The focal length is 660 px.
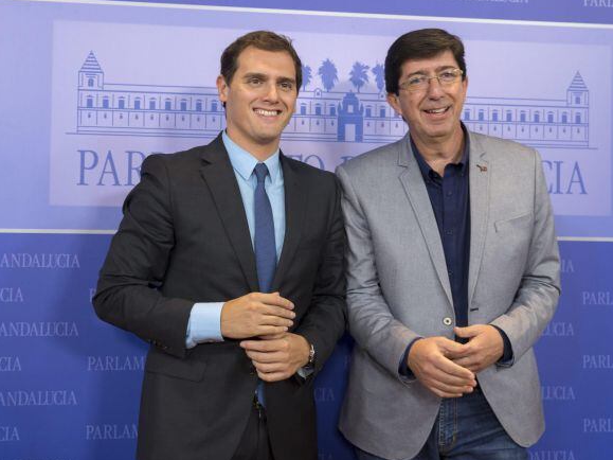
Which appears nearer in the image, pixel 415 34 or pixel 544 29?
pixel 415 34

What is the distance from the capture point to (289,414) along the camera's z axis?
192 cm

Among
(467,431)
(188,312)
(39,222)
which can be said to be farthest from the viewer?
(39,222)

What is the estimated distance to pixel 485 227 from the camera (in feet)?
6.68

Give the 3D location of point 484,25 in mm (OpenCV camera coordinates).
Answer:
(729, -838, 2776)

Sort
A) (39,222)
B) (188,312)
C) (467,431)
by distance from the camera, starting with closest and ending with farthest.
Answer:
(188,312), (467,431), (39,222)

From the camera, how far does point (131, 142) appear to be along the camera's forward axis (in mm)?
2542

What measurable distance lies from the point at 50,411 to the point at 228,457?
1012 mm

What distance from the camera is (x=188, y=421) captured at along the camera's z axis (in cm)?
181

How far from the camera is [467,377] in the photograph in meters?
1.87

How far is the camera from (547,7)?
2.83 meters

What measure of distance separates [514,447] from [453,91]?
1112 mm

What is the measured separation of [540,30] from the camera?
2819 millimetres

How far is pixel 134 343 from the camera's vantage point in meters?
2.54

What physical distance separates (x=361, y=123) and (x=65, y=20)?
1223 millimetres

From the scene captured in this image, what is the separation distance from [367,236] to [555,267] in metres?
0.59

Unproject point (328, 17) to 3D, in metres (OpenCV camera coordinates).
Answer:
(0.09, -0.85, 2.68)

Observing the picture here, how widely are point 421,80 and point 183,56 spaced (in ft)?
3.21

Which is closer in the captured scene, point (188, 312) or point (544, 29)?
point (188, 312)

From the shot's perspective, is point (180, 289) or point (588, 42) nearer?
point (180, 289)

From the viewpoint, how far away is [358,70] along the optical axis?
106 inches

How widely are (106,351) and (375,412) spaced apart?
108cm

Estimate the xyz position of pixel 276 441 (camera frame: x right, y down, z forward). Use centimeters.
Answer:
(-8, 60, 188)
